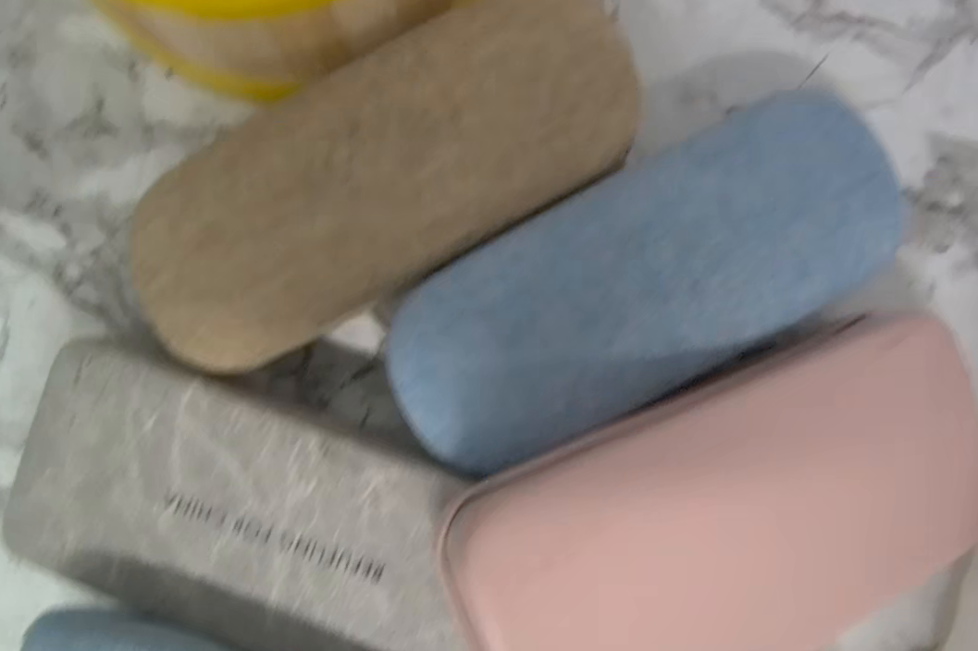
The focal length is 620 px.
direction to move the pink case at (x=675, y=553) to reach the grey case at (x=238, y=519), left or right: left
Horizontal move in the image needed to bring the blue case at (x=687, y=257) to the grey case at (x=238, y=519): left.
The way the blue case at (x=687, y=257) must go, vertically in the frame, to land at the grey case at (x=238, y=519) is down.
